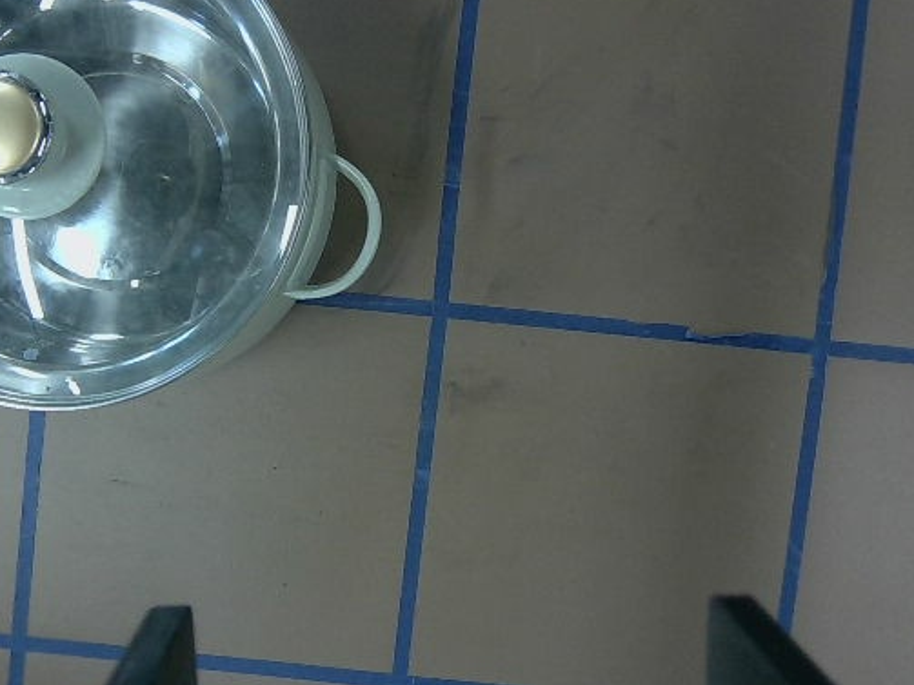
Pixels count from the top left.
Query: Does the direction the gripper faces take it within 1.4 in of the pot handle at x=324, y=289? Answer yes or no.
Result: No
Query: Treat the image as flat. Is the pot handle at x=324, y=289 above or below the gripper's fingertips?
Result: Above.
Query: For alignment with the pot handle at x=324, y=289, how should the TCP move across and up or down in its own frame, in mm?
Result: 45 mm left / 39 mm up.
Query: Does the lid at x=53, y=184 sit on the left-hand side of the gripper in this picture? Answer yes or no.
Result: Yes
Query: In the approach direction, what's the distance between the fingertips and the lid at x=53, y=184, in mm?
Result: 191 mm forward.
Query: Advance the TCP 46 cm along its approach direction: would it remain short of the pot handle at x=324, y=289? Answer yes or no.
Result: No
